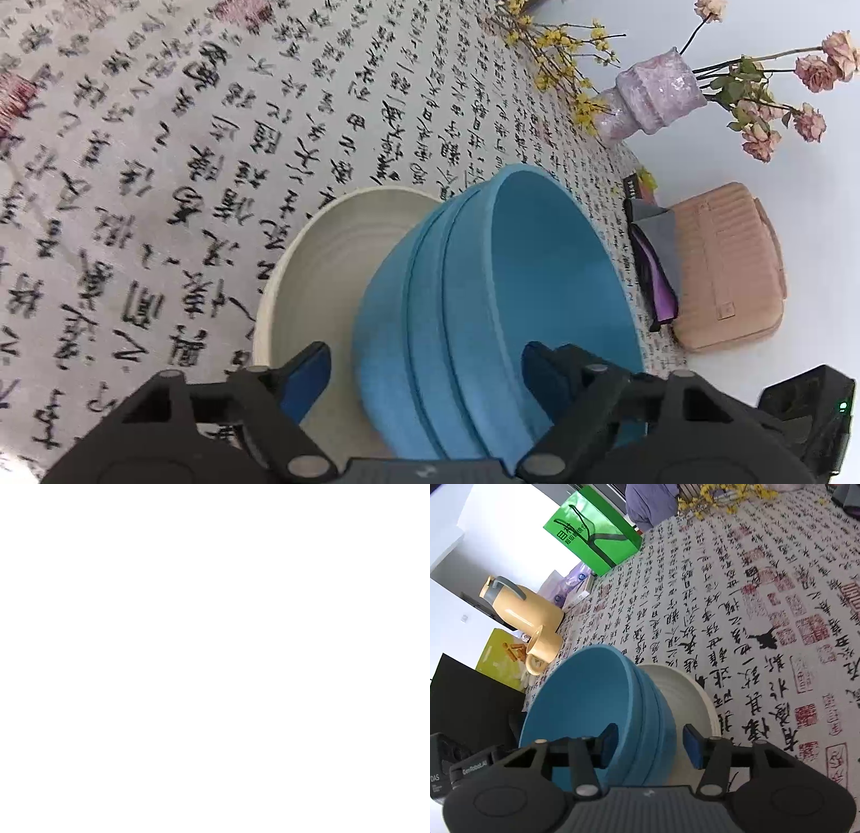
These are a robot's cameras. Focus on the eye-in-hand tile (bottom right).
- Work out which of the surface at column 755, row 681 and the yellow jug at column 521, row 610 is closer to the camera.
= surface at column 755, row 681
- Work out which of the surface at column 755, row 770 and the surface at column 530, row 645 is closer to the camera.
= surface at column 755, row 770
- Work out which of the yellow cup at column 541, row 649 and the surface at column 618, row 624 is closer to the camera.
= surface at column 618, row 624
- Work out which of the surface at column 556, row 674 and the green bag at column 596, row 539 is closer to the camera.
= surface at column 556, row 674
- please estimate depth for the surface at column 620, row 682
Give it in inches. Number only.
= 7.2
